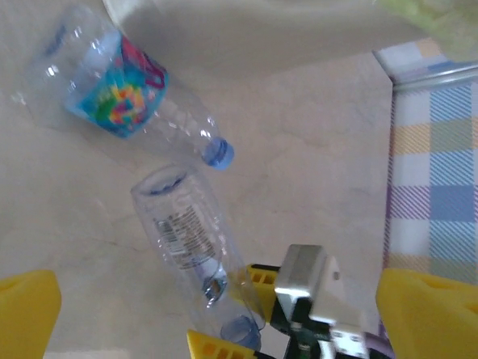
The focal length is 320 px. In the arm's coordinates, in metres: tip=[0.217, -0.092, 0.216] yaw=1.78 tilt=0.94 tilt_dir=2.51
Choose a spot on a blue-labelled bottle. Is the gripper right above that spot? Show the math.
Blue-labelled bottle: at (114, 91)
Going straight down, the gripper lands at: (23, 236)
Offset right in the image: about 0.034 m
Offset up in the image: about 0.101 m
Image right, in the arm's axes = (cos(yaw), sin(yaw)) = (cos(1.78), sin(1.78)) = (-0.208, 0.978)
Image up, in the arm's axes = (-sin(yaw), cos(yaw)) = (-0.978, -0.208)
Move = offset right * image right + offset up * image up = 0.034 * (-0.208, 0.978) + 0.101 * (-0.978, -0.208) = (-0.106, 0.012) m
Goal = tip + move = (0.217, -0.092) + (-0.106, 0.012) = (0.111, -0.080) m
Length of the move = sqrt((-0.106)^2 + 0.012^2) = 0.107 m
Lined up (within 0.02 m)? 0.107 >= 0.02, so no
